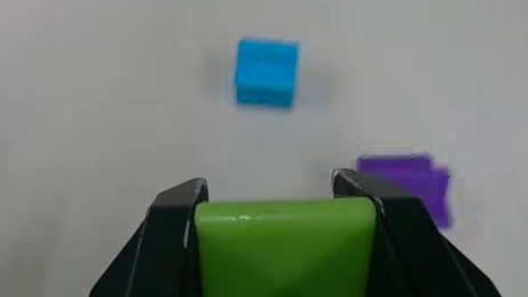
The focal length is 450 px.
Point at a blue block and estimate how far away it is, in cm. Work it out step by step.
Location: (267, 62)
Edge pixels: (263, 104), (269, 41)
Apparent size = sqrt((269 - 263)^2 + (104 - 41)^2) = 63 px
True size: about 3.3 cm
Distance from the camera = focal length * true size / apparent size = 450 * 3.3 / 63 = 23.6 cm
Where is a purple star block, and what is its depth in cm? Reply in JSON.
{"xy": [412, 173], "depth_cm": 18.0}
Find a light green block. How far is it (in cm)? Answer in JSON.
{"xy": [282, 263], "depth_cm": 7.3}
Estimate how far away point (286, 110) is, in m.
0.236
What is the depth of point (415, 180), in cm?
17.8
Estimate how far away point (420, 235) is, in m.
0.066
